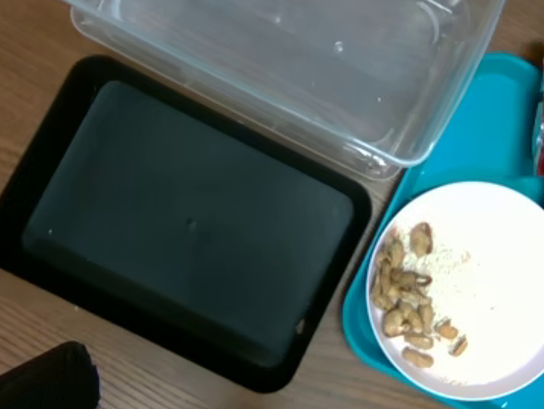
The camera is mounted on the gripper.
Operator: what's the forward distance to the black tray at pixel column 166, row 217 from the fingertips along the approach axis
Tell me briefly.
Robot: Looks like 30.5 cm.
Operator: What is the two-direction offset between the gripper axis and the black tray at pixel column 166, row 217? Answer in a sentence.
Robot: You'd move 14.3 cm to the left and 13.3 cm down.
